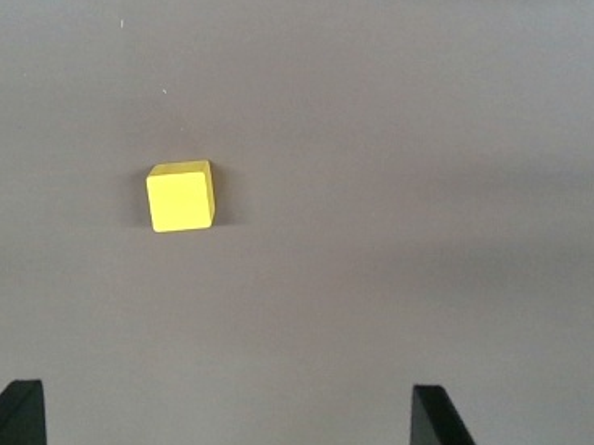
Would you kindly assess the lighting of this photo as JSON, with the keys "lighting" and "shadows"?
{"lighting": "soft and diffuse", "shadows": "soft shadows beside the object and faint darker patches on the right of the surface"}
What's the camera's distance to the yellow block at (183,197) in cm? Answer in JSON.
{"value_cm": 51.9}
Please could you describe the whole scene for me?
A single yellow cube rests on a plain grey surface, left of centre in the view. Two dark gripper fingers show at the bottom edge, and the rest of the surface is empty apart from a few tiny pale specks.
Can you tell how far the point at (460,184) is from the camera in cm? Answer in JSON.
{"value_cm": 58.1}
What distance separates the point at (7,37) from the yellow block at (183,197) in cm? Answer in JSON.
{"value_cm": 20.8}
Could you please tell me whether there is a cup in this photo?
No, there isn't.
